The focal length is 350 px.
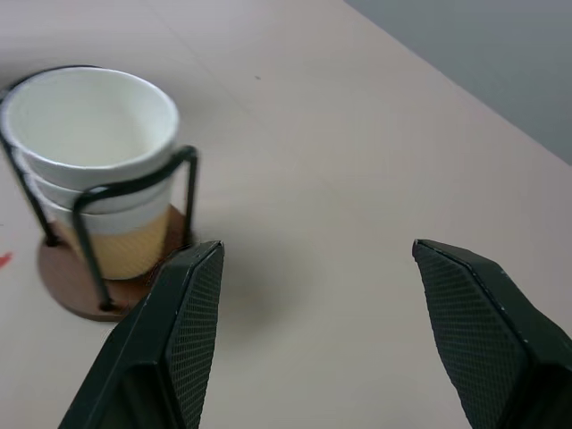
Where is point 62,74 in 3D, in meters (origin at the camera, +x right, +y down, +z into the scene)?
(-0.113, -0.072, 0.179)

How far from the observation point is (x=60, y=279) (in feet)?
0.767

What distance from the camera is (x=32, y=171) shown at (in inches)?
6.41

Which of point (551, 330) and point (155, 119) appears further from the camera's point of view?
point (155, 119)

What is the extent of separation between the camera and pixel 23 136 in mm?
166

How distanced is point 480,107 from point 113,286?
0.610 metres

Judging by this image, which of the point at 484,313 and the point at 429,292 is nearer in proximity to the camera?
the point at 484,313

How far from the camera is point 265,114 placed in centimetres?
41.4

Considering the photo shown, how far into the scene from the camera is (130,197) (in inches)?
6.81

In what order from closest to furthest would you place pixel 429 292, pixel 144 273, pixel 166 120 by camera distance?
pixel 429 292 → pixel 166 120 → pixel 144 273

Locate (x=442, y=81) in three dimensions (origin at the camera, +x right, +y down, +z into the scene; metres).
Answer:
(0.280, -0.231, 0.608)

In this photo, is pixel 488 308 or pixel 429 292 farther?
pixel 429 292

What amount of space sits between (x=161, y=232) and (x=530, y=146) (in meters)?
0.580

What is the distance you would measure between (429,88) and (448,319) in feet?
1.910

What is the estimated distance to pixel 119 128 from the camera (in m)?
0.206

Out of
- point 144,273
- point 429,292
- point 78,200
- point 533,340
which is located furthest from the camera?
point 144,273

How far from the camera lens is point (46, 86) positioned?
0.175 meters

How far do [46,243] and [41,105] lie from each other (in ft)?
0.358

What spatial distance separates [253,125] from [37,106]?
0.245 metres

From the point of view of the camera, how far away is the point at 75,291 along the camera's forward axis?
0.231 meters

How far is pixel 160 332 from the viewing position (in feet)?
0.201

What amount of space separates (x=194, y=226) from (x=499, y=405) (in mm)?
249

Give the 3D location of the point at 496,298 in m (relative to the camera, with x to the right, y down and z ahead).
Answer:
(0.042, 0.016, 0.068)
